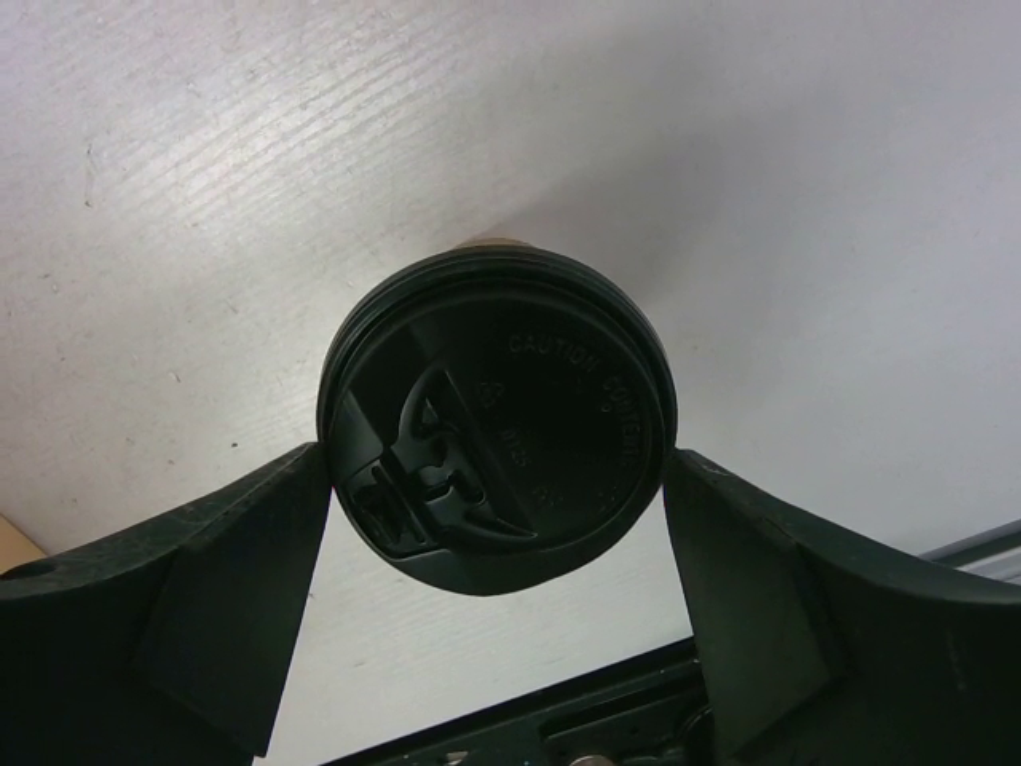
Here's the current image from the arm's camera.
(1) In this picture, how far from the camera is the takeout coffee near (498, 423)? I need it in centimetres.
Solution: 14.1 cm
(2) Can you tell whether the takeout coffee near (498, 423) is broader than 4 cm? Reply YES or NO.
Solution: YES
